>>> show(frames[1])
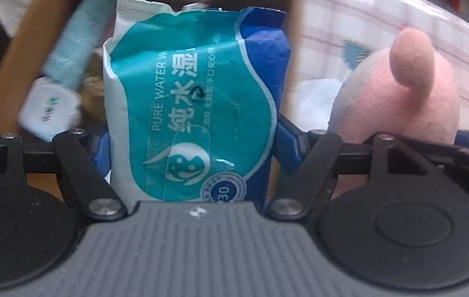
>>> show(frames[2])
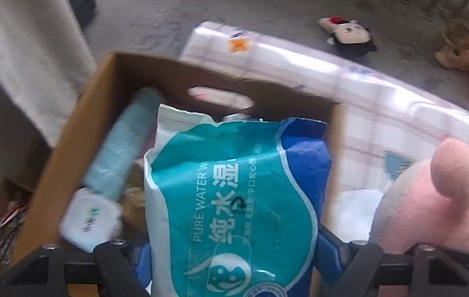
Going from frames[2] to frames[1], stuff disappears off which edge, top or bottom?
top
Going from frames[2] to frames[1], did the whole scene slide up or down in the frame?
up
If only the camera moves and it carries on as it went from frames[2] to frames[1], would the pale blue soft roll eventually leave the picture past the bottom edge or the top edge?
the top edge
